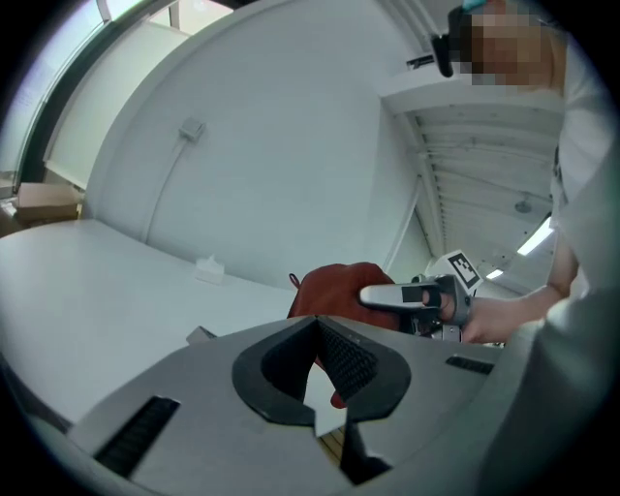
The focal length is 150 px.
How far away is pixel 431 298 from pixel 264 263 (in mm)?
711

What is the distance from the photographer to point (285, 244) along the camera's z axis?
0.776 m

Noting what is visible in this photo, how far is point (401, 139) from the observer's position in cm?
113.9

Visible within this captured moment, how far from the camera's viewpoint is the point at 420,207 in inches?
83.57

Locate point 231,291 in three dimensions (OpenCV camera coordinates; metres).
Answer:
(-0.287, 0.156, 0.471)

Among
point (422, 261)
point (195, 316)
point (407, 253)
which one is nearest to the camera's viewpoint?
point (195, 316)

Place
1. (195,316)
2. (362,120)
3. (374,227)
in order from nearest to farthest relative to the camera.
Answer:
(195,316) → (362,120) → (374,227)

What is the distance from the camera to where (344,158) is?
0.831 meters

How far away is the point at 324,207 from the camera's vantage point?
85.5 cm

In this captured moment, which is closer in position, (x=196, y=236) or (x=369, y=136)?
(x=196, y=236)

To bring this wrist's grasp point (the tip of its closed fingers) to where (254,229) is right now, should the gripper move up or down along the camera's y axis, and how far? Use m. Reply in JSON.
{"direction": "up", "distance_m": 0.140}

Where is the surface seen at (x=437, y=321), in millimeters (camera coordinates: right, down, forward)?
(164, 96, 144)

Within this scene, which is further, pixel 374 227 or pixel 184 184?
pixel 374 227

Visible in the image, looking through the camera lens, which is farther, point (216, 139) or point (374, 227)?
point (374, 227)

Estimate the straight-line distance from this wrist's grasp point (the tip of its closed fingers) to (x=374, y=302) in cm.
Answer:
7.6

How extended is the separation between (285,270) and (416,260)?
3.249 metres

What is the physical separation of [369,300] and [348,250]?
966 millimetres

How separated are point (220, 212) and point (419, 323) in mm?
719

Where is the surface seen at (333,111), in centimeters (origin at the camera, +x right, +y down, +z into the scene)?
(13.0, -80.9, 68.2)

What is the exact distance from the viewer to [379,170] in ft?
3.477

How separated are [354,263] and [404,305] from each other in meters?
1.077

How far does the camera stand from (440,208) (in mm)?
2233

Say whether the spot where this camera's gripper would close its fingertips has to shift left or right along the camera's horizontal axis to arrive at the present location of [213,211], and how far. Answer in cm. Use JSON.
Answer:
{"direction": "left", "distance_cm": 42.2}

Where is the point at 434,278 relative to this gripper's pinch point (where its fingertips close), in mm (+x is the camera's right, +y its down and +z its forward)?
(149, -13, 43)

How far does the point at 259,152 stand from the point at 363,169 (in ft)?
2.411

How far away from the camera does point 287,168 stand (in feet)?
2.172

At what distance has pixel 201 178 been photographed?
1.572ft
